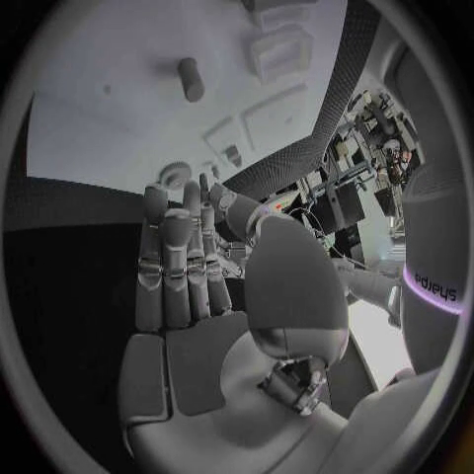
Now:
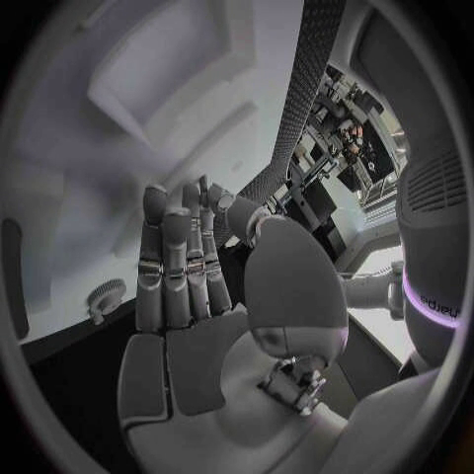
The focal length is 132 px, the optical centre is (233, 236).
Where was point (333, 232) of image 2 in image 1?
[356, 248]
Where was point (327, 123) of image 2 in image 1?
[375, 135]
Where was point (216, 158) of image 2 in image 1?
[278, 109]
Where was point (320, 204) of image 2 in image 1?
[350, 209]
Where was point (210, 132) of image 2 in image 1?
[280, 92]
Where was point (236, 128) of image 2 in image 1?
[293, 96]
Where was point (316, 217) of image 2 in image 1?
[343, 218]
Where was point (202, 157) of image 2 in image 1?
[272, 104]
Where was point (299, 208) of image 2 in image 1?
[329, 204]
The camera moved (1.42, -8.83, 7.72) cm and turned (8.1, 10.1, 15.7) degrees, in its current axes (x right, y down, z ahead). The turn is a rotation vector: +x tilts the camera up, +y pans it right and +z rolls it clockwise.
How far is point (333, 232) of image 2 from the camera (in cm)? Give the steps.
Same point in image 1: (356, 248)
Lens distortion: too large to triangulate
Depth ≈ 299.5 cm
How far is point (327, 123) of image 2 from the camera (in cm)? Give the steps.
Same point in image 1: (375, 135)
Lens distortion: too large to triangulate
Depth ≈ 151.7 cm
